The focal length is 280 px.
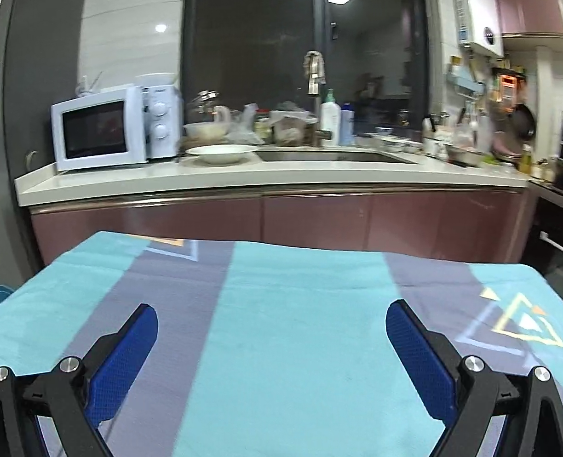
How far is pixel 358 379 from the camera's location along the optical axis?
24.8cm

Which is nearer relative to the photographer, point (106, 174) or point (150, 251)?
point (150, 251)

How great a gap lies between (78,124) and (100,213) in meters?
0.362

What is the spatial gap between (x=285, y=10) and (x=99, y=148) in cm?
113.6

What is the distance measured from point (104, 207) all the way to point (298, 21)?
50.71 inches

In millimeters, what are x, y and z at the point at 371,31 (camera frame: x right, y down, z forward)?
(543, -1156, 1314)

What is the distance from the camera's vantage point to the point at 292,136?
1.195 meters

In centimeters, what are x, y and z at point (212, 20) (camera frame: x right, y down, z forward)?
(-32.8, -102.3, 108.2)

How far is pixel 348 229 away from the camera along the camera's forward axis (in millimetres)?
862

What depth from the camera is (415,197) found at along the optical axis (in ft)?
2.932

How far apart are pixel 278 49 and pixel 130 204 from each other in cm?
107.7

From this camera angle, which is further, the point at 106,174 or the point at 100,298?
the point at 106,174

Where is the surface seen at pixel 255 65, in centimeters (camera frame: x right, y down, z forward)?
(-12.2, -80.9, 123.0)

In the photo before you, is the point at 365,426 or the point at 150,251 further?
the point at 150,251

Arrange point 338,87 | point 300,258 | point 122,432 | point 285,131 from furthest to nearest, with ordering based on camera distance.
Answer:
point 338,87 → point 285,131 → point 300,258 → point 122,432

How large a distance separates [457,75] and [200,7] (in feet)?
4.903

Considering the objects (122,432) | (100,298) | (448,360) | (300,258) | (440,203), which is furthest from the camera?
(440,203)

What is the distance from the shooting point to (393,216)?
89.4 cm

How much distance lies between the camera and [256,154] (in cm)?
101.3

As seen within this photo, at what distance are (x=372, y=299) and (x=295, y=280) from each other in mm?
115

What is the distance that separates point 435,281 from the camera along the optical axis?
40.1 centimetres

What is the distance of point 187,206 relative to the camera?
71.9 centimetres

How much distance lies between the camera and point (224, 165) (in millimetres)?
803
